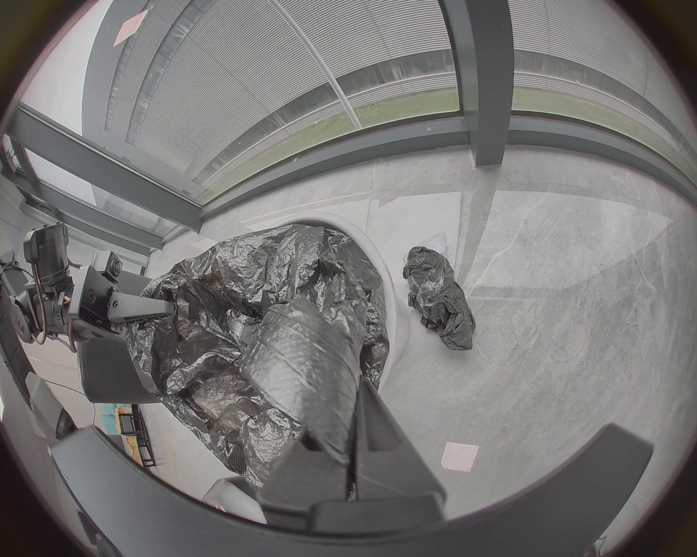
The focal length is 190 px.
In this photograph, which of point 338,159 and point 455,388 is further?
point 338,159

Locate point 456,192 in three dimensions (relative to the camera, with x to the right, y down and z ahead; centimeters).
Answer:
(23.5, -18.7, 34.9)

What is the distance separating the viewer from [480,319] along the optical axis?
0.286 metres

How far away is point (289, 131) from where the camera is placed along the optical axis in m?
0.475

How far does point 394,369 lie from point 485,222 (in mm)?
339

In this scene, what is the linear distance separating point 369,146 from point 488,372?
0.568 meters

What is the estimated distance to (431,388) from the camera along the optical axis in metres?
0.293

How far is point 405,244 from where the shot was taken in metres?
0.383

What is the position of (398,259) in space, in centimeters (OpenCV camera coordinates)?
(10.5, -4.0, 38.1)

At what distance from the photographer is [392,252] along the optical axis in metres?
0.391

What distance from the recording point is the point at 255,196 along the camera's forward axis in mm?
701

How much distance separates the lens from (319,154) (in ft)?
1.683

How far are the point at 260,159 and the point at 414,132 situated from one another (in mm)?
545

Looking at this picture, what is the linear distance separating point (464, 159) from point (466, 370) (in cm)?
45.1

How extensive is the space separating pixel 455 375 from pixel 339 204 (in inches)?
18.64

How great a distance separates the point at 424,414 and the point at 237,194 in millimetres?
977

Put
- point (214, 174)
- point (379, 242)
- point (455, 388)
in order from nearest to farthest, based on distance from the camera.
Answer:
point (455, 388) < point (379, 242) < point (214, 174)

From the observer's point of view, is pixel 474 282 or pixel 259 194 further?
pixel 259 194

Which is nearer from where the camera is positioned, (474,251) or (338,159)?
(474,251)

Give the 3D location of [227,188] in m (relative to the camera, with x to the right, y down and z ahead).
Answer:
(-0.584, -0.441, 0.762)

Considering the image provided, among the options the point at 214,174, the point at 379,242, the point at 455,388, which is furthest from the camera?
the point at 214,174

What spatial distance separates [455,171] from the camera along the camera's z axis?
0.356 meters

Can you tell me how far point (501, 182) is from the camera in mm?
304
